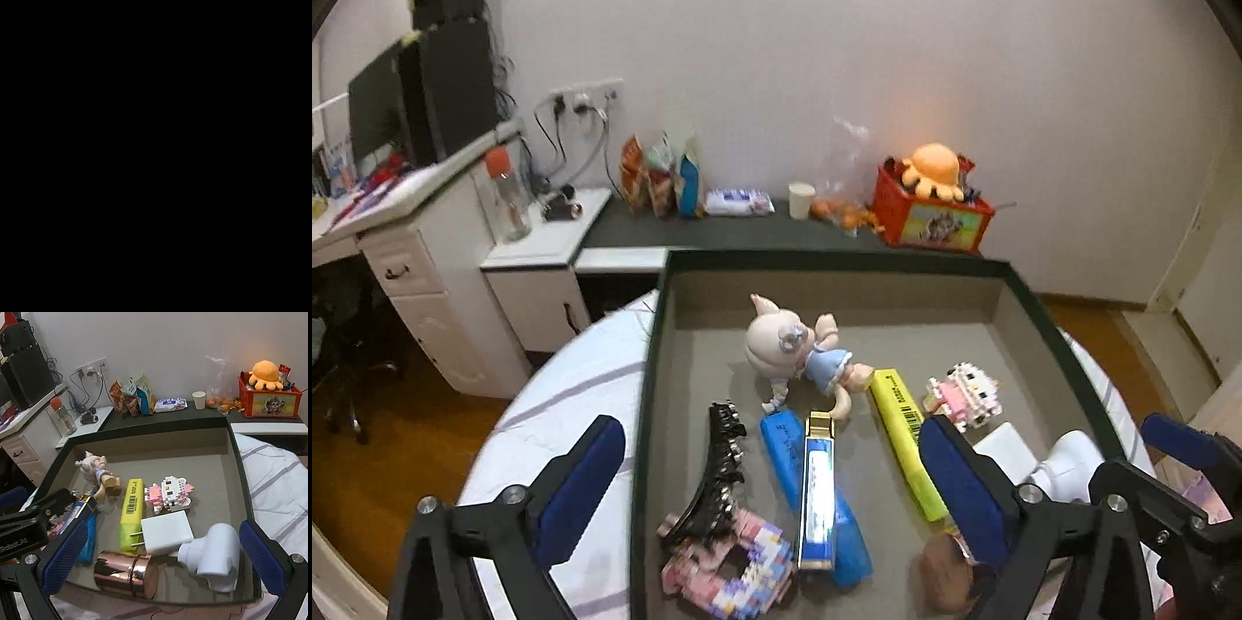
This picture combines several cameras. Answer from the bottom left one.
Q1. would the white plug adapter at pixel (167, 531) be more than 100 mm across
A1. no

Q2. From where this photo was taken, how far away is the yellow highlighter at pixel (132, 512)?
A2. about 215 mm

Q3. camera to the copper tin at pixel (126, 574) distance pls
A3. about 137 mm

